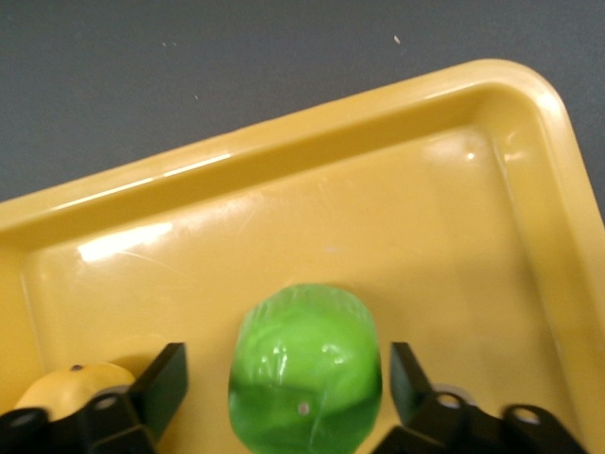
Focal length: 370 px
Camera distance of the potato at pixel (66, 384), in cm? 16.1 cm
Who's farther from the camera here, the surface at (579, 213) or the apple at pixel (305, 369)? the surface at (579, 213)
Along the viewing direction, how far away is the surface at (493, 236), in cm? 19.6 cm
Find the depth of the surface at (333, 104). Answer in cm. 18.2 cm
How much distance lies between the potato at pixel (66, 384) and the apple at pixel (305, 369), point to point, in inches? 4.4 in
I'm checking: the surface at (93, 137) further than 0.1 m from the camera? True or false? true
